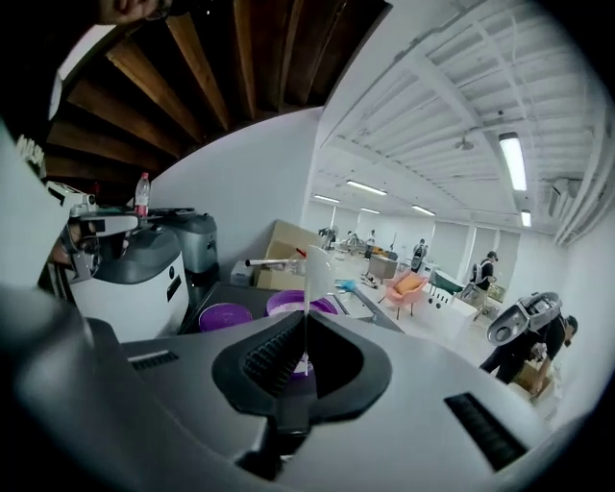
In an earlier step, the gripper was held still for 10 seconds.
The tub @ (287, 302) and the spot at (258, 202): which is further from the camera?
The spot at (258, 202) is the more distant one.
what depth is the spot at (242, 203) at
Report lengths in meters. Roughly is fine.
That's 1.4m.
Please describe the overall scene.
A gripper occupies the foreground, in front of a dark surface holding purple containers and other items. To the left, a bottle with a red label stands near grey and white equipment beneath a dark, wooden-beamed structure. To the right, people are present in a bright white room with ceiling lights and an orange-pink chair.
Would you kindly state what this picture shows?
The picture shows a wide-angle view from a gripper facing a work surface with purple containers, with a bright room and several people beyond it.
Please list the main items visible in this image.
Gripper, purple containers, bottle, cardboard, chair, people, ceiling lights
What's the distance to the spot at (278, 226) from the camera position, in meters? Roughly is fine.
Somewhere near 1.4m.
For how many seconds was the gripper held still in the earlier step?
The gripper was held still for 10 seconds.
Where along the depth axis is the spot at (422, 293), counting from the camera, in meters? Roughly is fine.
Roughly 2.4m.
